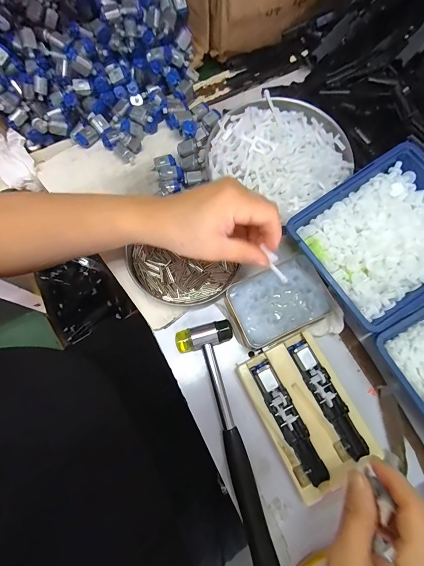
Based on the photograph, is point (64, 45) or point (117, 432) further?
point (117, 432)

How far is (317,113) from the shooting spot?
382 millimetres

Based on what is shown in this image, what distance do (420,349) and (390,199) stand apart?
15.9cm

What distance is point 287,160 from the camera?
1.213 feet

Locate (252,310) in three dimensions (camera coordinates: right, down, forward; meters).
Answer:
(0.045, 0.030, 0.327)

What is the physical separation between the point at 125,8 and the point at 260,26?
185 mm

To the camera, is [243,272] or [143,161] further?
[143,161]

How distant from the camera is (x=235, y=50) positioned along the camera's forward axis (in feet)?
1.431

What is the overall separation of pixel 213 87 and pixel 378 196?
289mm

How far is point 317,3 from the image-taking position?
41.6 cm

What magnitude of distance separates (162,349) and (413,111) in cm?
41.7

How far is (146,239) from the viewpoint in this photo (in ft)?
0.831

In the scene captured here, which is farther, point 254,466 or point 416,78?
point 416,78

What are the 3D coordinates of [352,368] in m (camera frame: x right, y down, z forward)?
(0.157, 0.095, 0.327)

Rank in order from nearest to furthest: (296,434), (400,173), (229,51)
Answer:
1. (296,434)
2. (400,173)
3. (229,51)

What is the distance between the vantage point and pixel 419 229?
0.307m

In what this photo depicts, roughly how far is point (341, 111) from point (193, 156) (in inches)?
8.16

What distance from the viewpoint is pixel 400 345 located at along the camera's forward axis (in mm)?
287

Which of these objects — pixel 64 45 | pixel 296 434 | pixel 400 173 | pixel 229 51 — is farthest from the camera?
pixel 229 51

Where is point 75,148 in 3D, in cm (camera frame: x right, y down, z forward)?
(-18.6, -18.2, 40.0)

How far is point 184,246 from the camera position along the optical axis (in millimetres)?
244

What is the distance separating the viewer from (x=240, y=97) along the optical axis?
1.431ft

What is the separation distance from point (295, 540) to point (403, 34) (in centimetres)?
59.0
